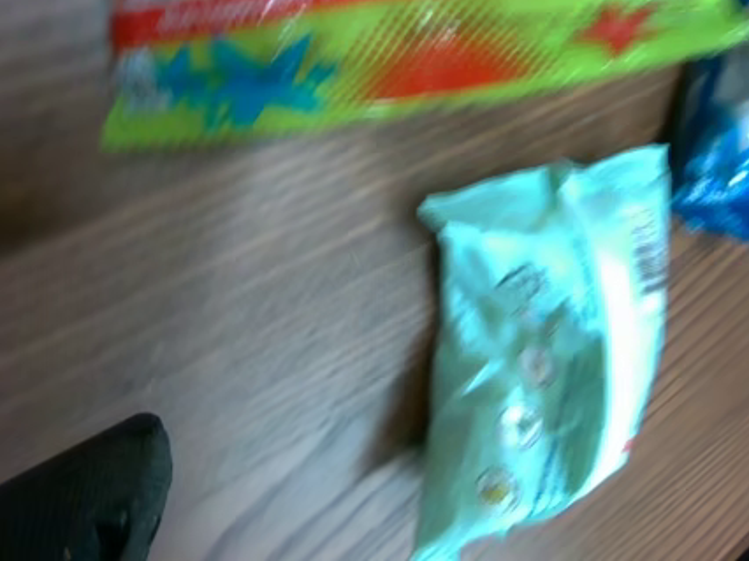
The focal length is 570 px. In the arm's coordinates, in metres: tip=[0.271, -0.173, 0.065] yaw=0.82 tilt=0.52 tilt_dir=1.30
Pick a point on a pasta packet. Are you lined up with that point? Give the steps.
Pasta packet: at (294, 27)
Going straight down, the gripper lands at: (335, 307)
Error right in the picture ≈ -0.012 m
Error up in the picture ≈ 0.072 m
Picture right, in the arm's axes = (cos(yaw), sin(yaw)) = (cos(0.82), sin(0.82)) = (0.682, 0.731)
Picture up, in the arm's axes = (-sin(yaw), cos(yaw)) = (-0.731, 0.682)
Move = error right × picture right + error up × picture up = -0.012 × (0.682, 0.731) + 0.072 × (-0.731, 0.682) = (-0.061, 0.040) m
New position = tip + move = (0.271, -0.173) + (-0.061, 0.040) = (0.210, -0.133) m
Length of the move = √((-0.061)² + 0.040²) = 0.073 m
Lined up (within 0.02 m)? 0.073 ≥ 0.02, so no
